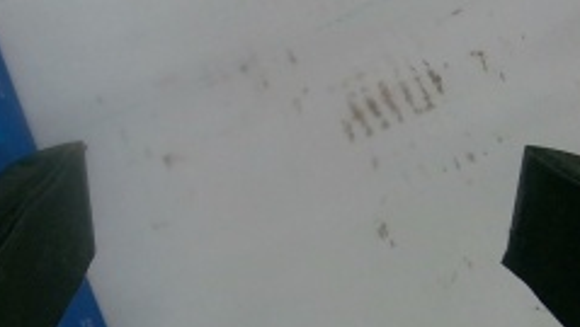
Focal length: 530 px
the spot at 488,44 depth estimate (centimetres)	35.2
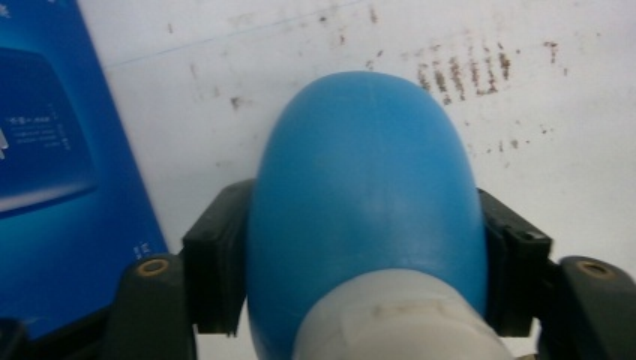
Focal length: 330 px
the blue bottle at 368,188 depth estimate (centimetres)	7.3
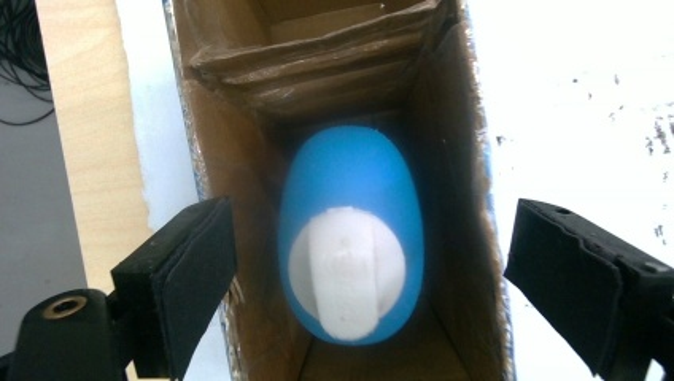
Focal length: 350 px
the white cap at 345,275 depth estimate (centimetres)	8.8
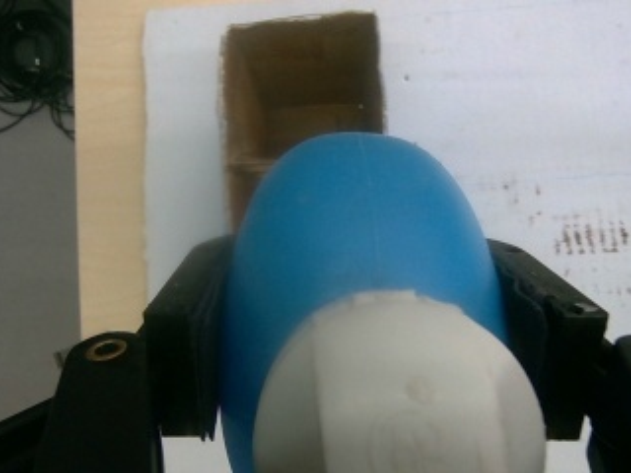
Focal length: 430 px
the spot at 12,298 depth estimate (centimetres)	113.7
